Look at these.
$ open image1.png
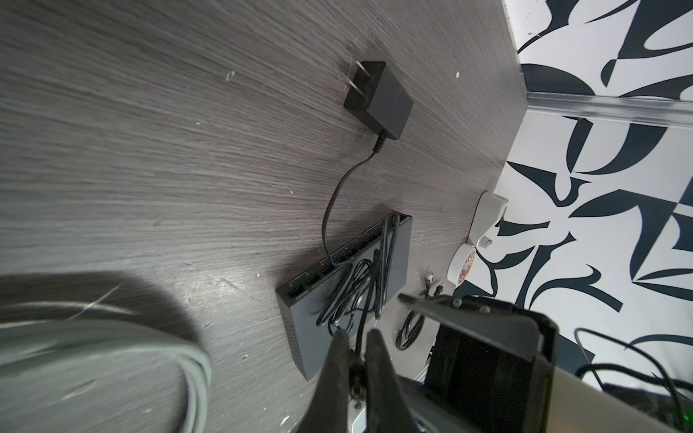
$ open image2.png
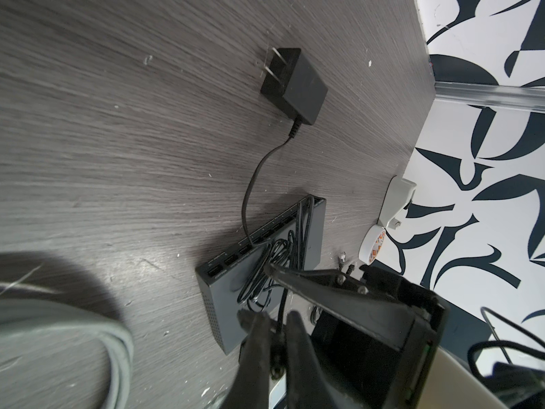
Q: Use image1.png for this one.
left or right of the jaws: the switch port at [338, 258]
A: Left.
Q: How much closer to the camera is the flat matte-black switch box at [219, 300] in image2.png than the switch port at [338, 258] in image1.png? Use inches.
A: 1.4 inches.
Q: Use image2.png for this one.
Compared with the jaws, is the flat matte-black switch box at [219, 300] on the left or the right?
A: Left.
